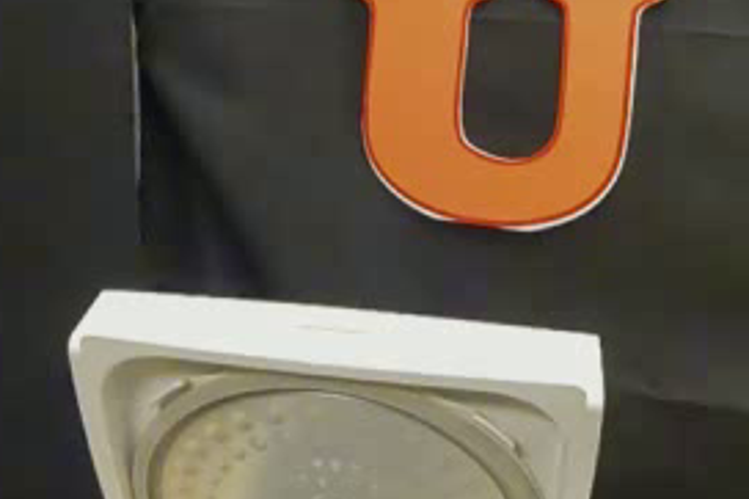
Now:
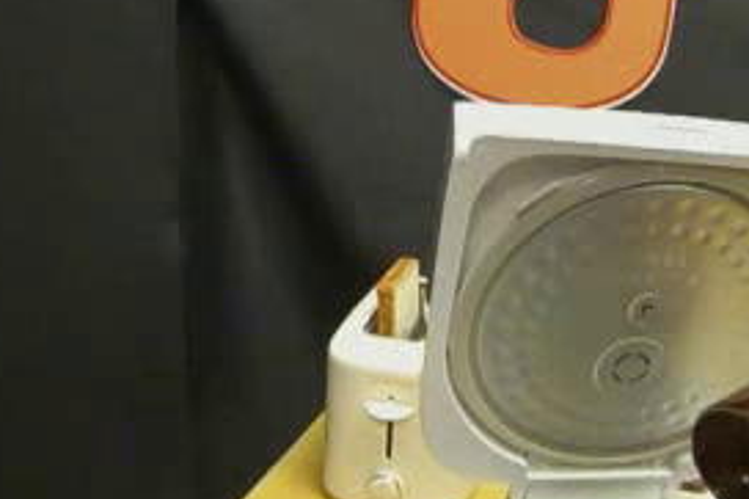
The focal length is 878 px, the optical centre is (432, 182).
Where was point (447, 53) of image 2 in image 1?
[398, 166]
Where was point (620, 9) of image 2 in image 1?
[574, 112]
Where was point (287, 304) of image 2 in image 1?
hidden
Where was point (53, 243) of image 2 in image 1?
[21, 345]
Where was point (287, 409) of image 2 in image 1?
out of view
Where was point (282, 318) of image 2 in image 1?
hidden
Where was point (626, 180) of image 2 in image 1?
[256, 385]
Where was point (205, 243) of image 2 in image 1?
hidden
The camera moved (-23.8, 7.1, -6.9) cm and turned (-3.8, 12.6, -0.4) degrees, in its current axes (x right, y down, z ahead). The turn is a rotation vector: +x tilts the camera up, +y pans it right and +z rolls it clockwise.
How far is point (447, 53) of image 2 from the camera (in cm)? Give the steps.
In image 1: (398, 166)
Lens distortion: too large to triangulate
Depth ≈ 90.7 cm
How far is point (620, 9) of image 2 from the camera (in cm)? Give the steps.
In image 1: (574, 112)
Lens distortion: too large to triangulate
Depth ≈ 87.2 cm
